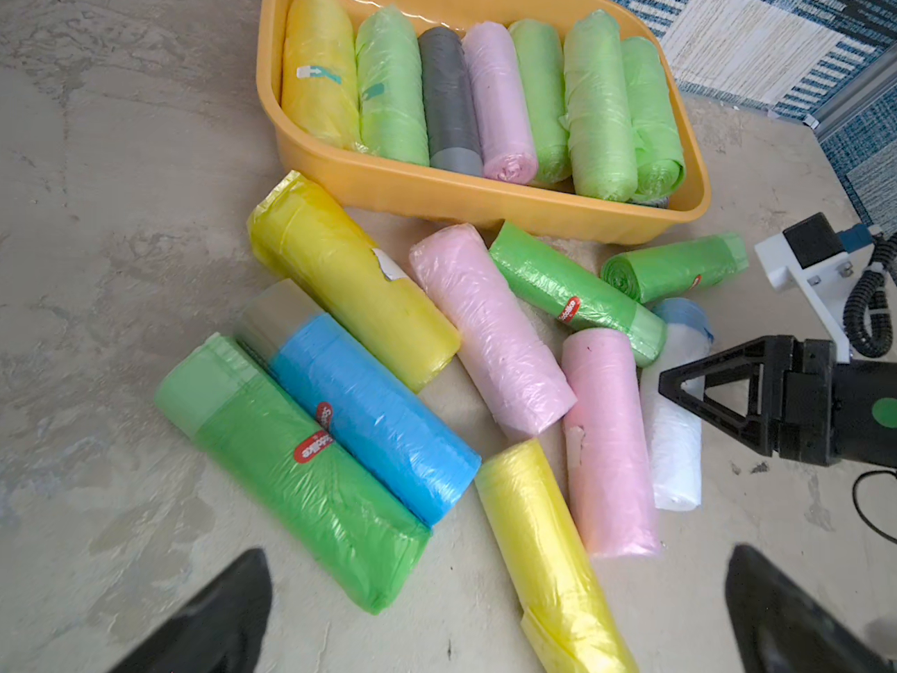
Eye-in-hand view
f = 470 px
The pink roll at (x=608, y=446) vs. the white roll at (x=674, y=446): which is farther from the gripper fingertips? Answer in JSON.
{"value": "white roll"}
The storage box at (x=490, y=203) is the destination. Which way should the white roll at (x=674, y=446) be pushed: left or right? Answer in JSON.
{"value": "left"}
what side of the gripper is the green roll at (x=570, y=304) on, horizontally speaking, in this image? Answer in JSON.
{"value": "right"}
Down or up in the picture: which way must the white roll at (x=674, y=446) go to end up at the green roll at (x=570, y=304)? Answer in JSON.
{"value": "up"}
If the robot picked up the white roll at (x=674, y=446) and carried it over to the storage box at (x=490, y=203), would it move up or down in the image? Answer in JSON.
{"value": "up"}
